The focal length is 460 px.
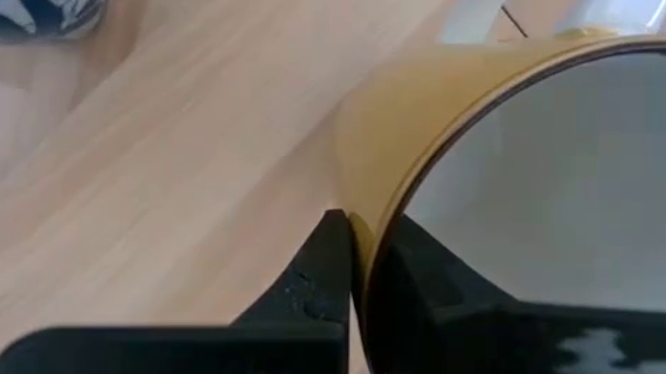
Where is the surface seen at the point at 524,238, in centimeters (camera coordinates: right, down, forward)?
(5.2, 1.4, 12.8)

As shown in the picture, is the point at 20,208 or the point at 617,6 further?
the point at 20,208

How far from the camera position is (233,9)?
208 millimetres

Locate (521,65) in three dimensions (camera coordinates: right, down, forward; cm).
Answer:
(3.5, -2.3, 8.5)

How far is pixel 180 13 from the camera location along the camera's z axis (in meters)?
0.20

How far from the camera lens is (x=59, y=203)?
21.2 cm

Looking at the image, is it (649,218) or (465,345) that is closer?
(465,345)

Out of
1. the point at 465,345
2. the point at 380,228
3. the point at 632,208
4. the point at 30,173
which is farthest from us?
the point at 30,173

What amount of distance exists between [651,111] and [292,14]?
15.4 centimetres

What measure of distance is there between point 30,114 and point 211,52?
122 millimetres

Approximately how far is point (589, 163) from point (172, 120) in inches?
6.81

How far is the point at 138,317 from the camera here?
228mm

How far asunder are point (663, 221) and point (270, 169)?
0.511 ft

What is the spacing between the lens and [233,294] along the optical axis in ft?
0.76

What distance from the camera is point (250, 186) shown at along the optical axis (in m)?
0.22

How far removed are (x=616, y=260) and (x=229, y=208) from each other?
0.528ft

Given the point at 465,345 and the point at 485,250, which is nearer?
the point at 465,345

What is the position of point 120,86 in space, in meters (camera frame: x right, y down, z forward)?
(-0.101, -0.048, 0.207)

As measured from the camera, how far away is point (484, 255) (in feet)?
0.42

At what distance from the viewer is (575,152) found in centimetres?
11.7

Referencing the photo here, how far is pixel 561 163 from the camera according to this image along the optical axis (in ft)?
0.39

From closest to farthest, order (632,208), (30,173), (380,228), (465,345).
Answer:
(465,345) → (380,228) → (632,208) → (30,173)

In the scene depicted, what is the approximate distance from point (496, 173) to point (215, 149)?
0.14 m
